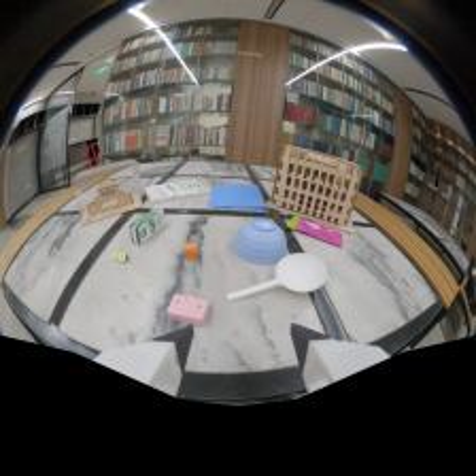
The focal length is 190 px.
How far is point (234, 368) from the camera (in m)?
0.227
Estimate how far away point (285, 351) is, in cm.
25.6
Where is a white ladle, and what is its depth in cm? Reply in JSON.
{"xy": [285, 277], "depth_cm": 39.2}
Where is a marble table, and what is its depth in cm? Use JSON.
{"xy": [128, 298], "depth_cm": 31.2}
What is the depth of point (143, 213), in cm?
63.5
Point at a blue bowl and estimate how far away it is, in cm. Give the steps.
Pixel: (260, 241)
Opposite edges: (234, 242), (285, 242)
Span in the image = 285 − 234 = 51 px
True span ≈ 12.9 cm
Depth = focal length × true span ÷ span in the image = 190 × 12.9 ÷ 51 = 48.1 cm
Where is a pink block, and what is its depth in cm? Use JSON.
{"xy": [190, 309], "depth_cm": 29.5}
